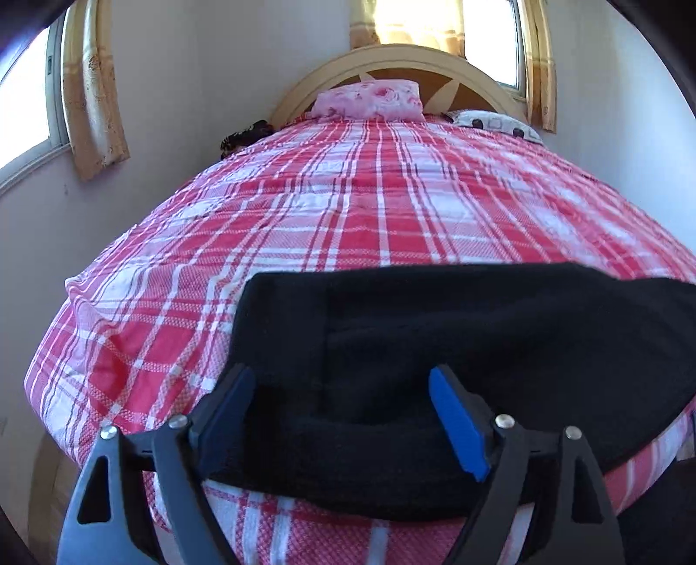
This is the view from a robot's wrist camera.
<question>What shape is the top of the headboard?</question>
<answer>A rounded arch</answer>
<question>Need depth of the spot at (261, 117) from the camera.</question>
<answer>150.0 centimeters</answer>
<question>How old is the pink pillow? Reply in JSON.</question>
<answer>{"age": null, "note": "can't tell from the photo"}</answer>
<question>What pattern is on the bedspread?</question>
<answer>It has a red and white plaid pattern.</answer>
<question>What depth would a depth sensor at the camera report for the bed seen at (348, 217)?</question>
<answer>26.0 centimeters</answer>
